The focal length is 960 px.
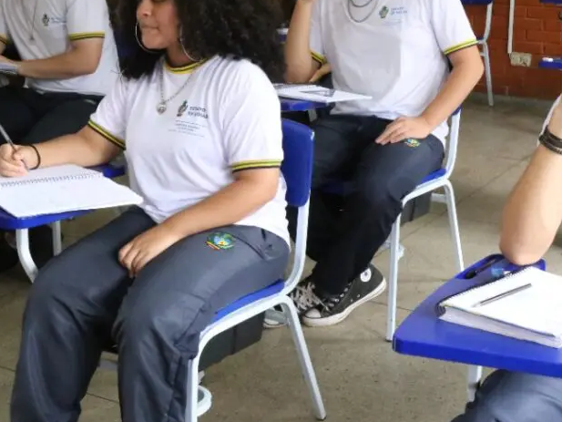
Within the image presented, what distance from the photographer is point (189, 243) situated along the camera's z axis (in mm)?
2049

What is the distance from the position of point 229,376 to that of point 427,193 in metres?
0.83

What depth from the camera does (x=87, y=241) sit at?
2.17 m

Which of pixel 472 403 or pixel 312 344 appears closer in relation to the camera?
pixel 472 403

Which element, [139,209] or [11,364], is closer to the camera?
[139,209]

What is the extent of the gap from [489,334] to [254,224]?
2.93 ft

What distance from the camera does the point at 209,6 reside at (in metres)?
2.20

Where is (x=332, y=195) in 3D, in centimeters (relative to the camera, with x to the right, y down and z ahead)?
(16, -5, 302)

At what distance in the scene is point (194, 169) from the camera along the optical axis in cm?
219

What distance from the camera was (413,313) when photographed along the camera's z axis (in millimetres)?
1445

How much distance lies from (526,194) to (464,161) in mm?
3110

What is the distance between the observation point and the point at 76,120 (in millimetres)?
3388

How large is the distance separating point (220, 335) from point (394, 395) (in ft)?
2.41

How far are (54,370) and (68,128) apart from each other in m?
1.48

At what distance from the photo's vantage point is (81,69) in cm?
356

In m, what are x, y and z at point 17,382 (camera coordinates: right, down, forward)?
(-0.54, 0.35, 2.03)

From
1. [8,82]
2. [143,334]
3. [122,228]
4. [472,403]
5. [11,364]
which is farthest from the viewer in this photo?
[8,82]

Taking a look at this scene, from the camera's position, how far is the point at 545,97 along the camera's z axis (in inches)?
233

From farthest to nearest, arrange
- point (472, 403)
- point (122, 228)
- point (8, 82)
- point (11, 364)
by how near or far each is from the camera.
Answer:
point (8, 82)
point (11, 364)
point (122, 228)
point (472, 403)

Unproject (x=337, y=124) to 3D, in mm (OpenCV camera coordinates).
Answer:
(184, -281, 3108)

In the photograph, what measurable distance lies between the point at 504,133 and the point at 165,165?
3.41 metres

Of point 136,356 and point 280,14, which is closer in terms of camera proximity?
point 136,356

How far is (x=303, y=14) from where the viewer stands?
3.18m
